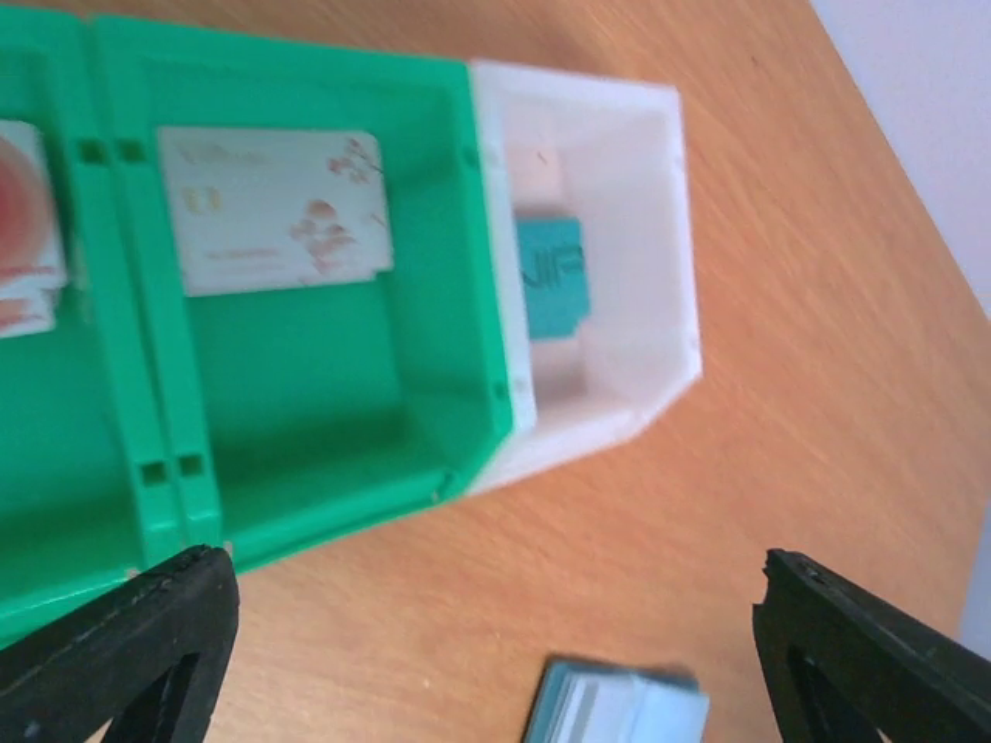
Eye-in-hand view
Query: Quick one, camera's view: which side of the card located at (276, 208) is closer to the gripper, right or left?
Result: right
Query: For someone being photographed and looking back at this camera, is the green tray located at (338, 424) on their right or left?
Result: right
